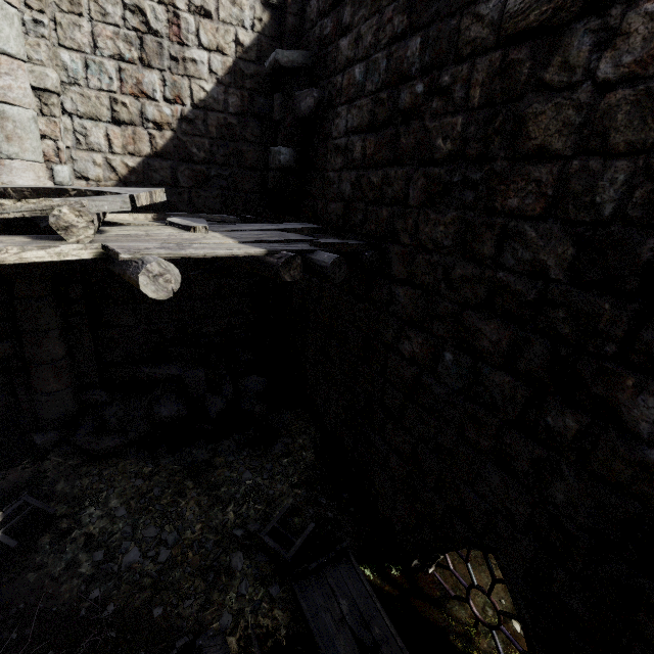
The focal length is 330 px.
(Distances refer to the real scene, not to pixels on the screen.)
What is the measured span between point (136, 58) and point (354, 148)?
418 cm

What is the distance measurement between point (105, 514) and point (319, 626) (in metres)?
3.66

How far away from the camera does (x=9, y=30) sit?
4.51 metres

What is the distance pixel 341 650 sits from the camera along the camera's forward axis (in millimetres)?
3869

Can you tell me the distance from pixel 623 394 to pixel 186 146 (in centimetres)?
751

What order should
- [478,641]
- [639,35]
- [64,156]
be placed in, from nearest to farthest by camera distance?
[639,35]
[478,641]
[64,156]

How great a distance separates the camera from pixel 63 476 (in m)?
5.68

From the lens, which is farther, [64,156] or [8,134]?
[64,156]

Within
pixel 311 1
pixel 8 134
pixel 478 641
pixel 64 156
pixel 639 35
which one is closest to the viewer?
pixel 639 35

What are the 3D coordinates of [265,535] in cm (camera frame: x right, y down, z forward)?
(-88, 299, 467)

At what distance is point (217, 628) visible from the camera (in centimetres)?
404

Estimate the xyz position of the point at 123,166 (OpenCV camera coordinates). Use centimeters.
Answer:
(-376, -297, 603)

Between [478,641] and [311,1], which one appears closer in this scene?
[478,641]

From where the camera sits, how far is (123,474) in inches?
228

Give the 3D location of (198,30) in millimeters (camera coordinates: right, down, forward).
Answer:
(-2300, -5323, 5863)

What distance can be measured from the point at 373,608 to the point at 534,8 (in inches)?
259

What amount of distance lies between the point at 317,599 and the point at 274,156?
7189 millimetres

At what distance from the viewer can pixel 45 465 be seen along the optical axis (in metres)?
5.85

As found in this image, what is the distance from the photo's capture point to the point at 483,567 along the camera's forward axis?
4.88 m

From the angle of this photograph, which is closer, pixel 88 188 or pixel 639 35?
pixel 639 35

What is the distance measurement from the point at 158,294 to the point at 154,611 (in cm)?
428

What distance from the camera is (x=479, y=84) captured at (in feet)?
10.5

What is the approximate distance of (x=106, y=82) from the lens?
554cm
